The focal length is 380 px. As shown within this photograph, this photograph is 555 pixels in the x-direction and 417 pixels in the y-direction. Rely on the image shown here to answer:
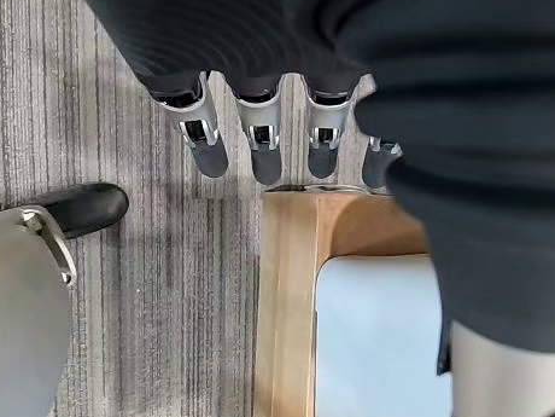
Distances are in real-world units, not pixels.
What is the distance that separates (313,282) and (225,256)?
0.600 feet

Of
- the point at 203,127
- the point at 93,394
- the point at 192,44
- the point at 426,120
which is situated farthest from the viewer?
the point at 93,394

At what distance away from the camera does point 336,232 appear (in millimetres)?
522

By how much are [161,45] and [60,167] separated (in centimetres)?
54.3

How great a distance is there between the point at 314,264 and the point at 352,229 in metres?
0.077

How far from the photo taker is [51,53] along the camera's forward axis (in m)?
0.557

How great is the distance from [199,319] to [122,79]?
1.248 ft

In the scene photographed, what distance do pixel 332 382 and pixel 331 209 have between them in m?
0.227

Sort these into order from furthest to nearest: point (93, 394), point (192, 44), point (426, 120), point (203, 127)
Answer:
point (93, 394)
point (203, 127)
point (192, 44)
point (426, 120)

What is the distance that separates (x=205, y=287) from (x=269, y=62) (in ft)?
1.849

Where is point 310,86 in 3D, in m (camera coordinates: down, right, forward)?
(-0.042, 0.012, 0.140)

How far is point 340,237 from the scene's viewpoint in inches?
20.62

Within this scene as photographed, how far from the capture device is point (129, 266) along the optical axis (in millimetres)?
570

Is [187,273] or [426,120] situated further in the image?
[187,273]

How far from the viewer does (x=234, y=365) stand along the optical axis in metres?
0.629

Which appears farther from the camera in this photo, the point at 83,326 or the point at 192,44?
the point at 83,326

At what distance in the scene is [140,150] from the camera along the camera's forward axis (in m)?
0.586

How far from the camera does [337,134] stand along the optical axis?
0.552 feet

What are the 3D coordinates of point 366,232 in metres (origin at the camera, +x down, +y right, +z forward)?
(0.036, 0.128, 0.541)

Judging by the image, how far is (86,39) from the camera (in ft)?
1.877

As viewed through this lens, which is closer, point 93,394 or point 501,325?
point 501,325

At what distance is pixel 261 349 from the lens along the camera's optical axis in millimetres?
622

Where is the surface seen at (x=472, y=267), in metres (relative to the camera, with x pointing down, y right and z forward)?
(0.010, 0.031, 0.060)
